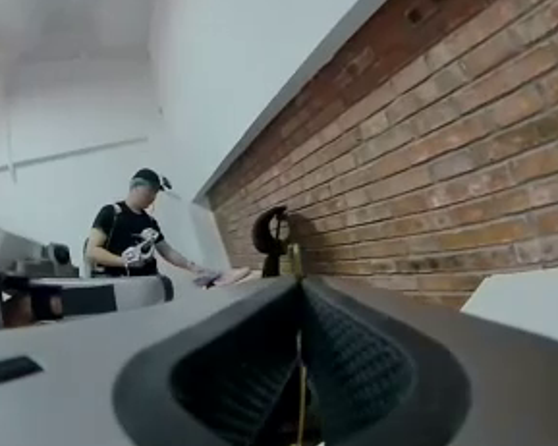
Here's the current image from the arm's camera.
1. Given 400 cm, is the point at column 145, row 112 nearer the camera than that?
yes
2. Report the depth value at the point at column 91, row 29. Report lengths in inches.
83.1
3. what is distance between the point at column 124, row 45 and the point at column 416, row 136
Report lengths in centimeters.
315.6
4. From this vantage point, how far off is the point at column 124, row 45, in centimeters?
249.8
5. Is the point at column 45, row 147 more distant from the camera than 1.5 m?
yes
